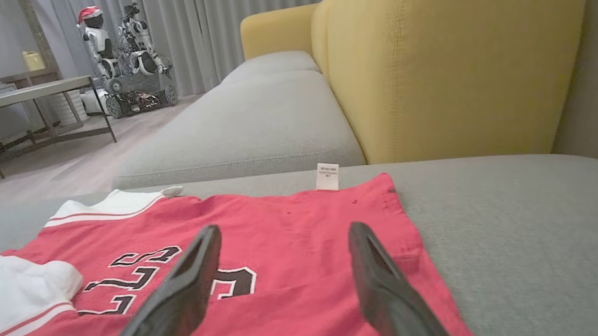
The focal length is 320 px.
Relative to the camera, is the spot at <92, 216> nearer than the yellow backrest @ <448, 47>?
Yes
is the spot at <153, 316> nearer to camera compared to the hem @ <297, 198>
Yes
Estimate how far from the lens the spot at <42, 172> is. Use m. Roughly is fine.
Roughly 1.83 meters.
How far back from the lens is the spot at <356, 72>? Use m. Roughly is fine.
0.77 meters, roughly.
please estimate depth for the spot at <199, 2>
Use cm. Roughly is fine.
I'd estimate 345 centimeters.
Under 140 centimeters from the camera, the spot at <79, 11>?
No
